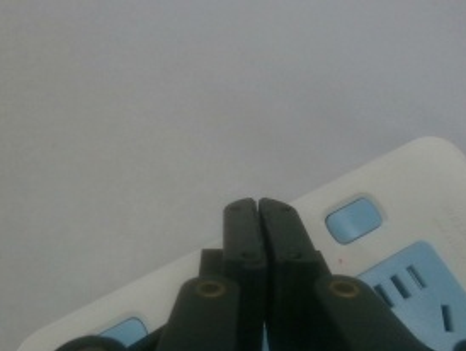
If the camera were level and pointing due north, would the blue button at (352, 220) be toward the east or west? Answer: east
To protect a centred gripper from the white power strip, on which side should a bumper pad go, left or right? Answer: right
